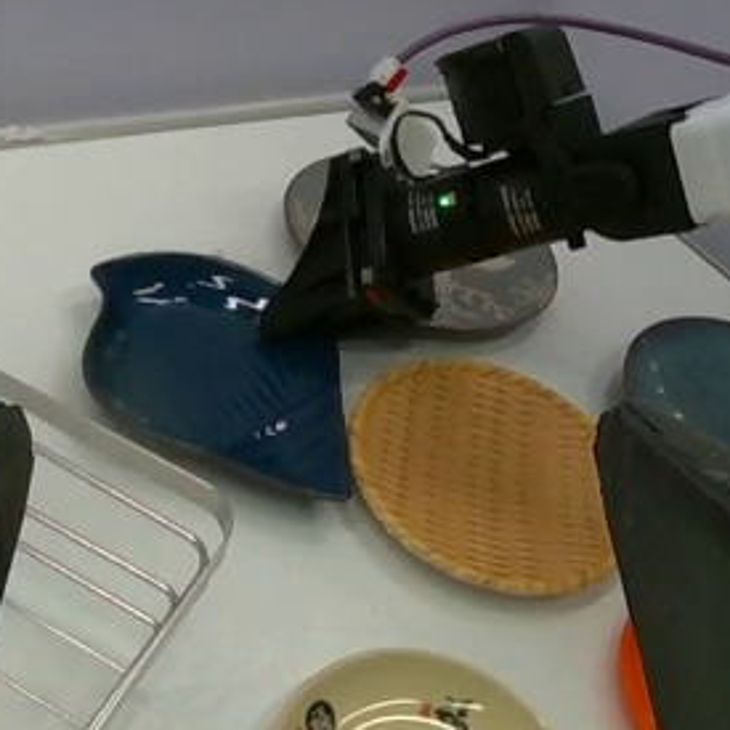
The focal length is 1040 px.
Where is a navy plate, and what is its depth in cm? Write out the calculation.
Position in the image: (176, 365)
Edge pixels: (100, 318), (342, 405)
Size in pixels = √((342 - 100)² + (405 - 318)²) = 257 px
Physical size ≈ 15.1 cm
Distance = focal length · physical size / size in pixels = 1040 · 15.1 / 257 = 61.1 cm
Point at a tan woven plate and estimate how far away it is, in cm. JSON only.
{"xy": [471, 457], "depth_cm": 62.5}
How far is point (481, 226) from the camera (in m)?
0.568
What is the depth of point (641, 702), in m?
0.518
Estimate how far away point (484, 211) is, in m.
0.565
